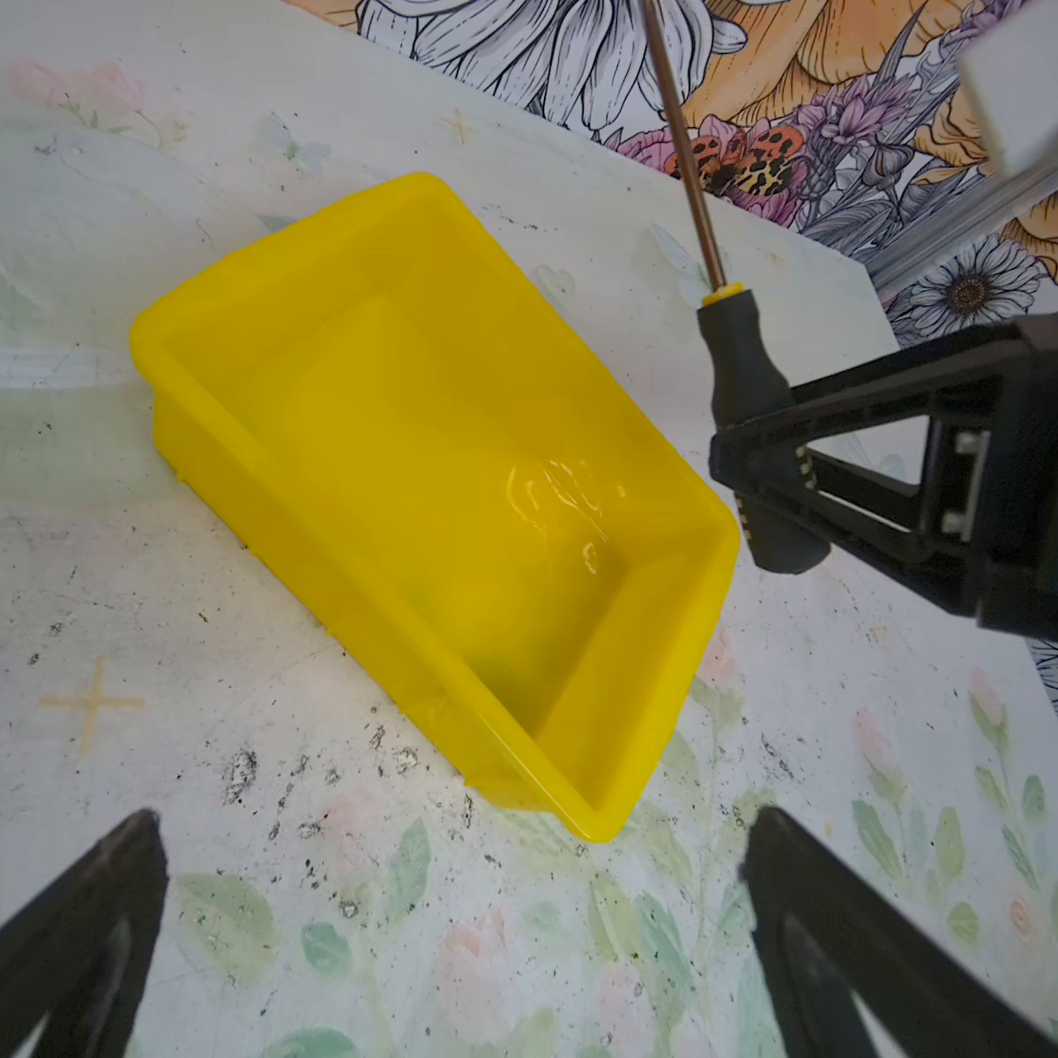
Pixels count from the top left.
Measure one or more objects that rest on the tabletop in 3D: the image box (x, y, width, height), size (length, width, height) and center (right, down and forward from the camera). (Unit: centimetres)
- yellow plastic bin: [130, 174, 609, 667]; [24.4, 18.2, 7.6]; [-3.2, -1.8, 28.4] cm

